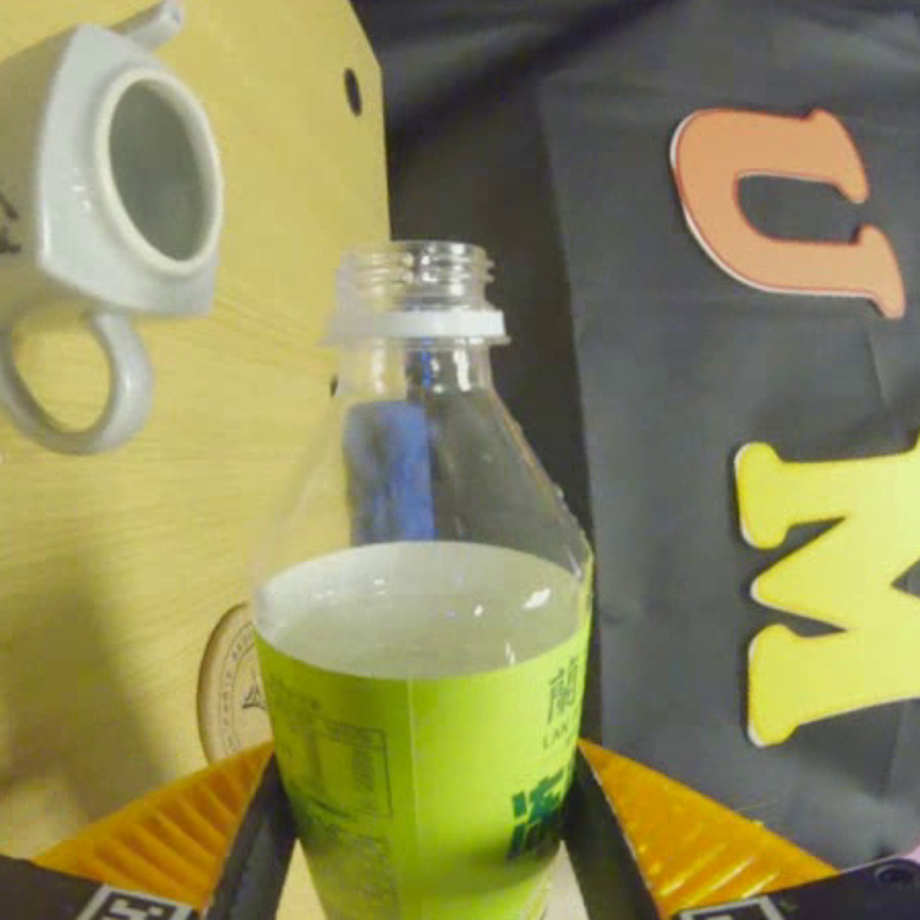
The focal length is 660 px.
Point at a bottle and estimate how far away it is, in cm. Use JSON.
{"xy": [425, 562], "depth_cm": 9.7}
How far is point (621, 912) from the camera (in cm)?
7.7
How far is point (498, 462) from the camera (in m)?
0.106
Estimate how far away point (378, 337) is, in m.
0.104
